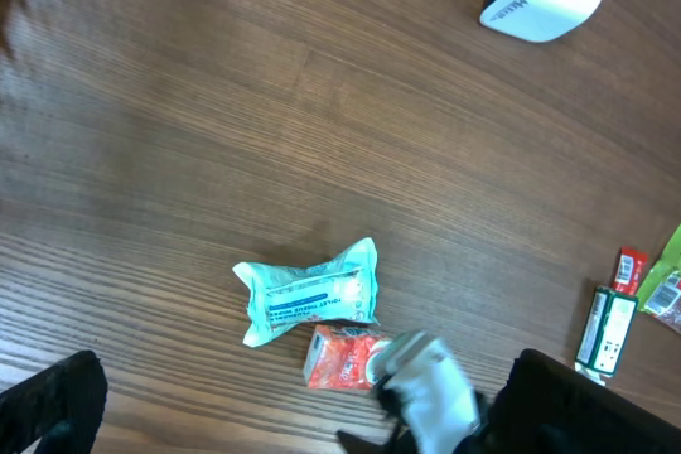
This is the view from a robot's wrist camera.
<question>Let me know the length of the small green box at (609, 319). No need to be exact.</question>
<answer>9 centimeters.</answer>
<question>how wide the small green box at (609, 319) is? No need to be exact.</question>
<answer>5 centimeters.</answer>
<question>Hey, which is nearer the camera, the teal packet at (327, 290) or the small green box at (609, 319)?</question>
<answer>The teal packet.</answer>
